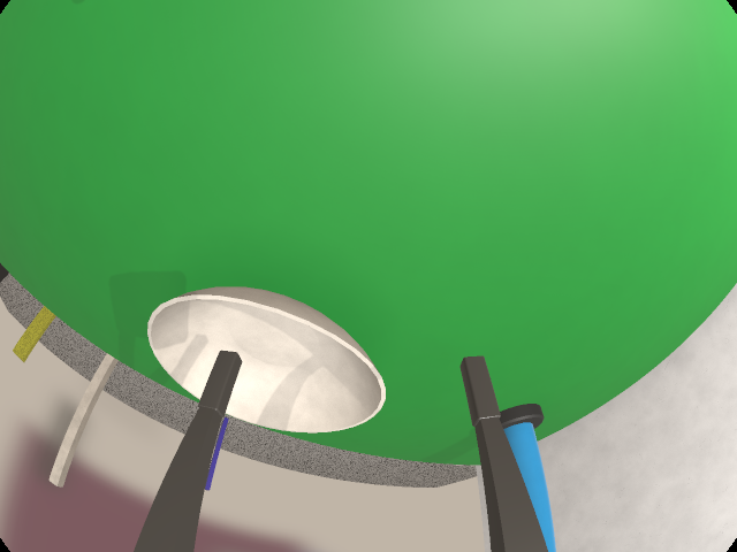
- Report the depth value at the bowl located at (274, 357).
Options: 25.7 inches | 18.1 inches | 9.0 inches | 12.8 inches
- 9.0 inches
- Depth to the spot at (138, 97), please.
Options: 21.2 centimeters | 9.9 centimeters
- 9.9 centimeters
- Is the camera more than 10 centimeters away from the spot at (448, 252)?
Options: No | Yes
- Yes
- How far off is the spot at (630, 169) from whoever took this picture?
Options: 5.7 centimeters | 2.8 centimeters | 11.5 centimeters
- 11.5 centimeters
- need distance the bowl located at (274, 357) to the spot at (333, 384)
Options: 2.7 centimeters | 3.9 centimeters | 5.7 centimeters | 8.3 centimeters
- 5.7 centimeters
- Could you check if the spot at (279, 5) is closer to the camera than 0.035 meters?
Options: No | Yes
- No
